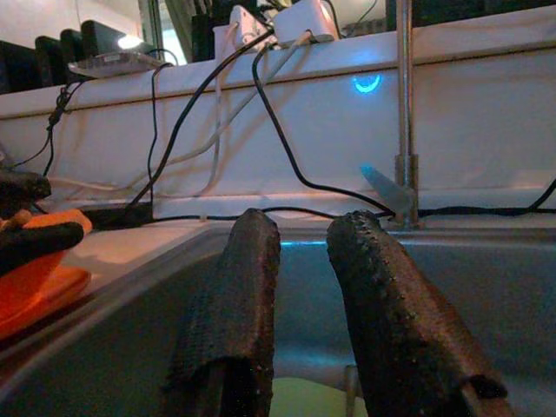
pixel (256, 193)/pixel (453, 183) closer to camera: pixel (453, 183)
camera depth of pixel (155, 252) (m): 0.417
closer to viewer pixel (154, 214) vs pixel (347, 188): pixel (347, 188)
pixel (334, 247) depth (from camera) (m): 0.096
